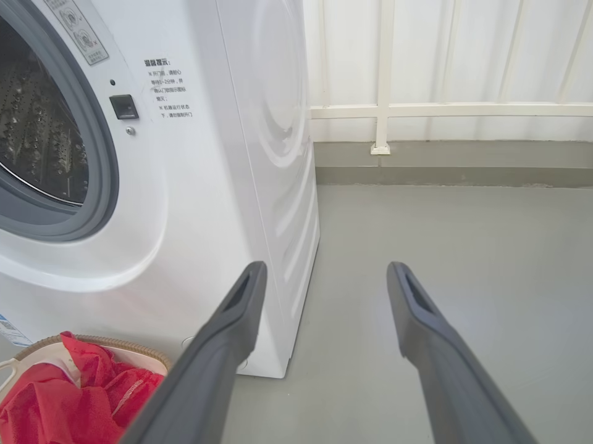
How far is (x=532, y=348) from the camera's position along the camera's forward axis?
472mm

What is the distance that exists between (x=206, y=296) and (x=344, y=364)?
0.268 metres

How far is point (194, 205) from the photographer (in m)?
0.306

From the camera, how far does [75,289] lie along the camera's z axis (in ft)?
1.449

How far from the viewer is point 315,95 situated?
0.948m

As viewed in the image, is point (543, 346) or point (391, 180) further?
point (391, 180)

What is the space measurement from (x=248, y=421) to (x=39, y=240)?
0.389 meters

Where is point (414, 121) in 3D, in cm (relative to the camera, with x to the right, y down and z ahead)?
(40.4, -34.6, 101.0)

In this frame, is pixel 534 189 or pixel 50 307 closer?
pixel 50 307

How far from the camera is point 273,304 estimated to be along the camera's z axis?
41.7cm

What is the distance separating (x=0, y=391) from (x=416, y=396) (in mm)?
595

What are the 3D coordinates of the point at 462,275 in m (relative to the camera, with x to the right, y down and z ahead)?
(0.357, 0.117, 0.628)

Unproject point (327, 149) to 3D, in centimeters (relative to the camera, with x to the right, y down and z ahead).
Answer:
(11.1, -25.4, 105.6)

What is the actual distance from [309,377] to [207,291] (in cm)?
24.1

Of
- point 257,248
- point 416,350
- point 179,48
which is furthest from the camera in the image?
point 257,248

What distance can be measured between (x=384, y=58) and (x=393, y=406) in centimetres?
85.5

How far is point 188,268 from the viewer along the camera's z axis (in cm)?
36.4

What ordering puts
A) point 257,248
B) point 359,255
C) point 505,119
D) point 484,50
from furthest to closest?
point 505,119 > point 484,50 > point 359,255 > point 257,248

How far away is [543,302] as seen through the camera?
21.37 inches

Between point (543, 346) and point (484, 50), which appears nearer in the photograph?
point (543, 346)

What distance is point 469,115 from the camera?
0.892 meters

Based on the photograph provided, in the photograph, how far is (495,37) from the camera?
2.643ft

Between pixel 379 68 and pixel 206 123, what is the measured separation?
2.545 ft
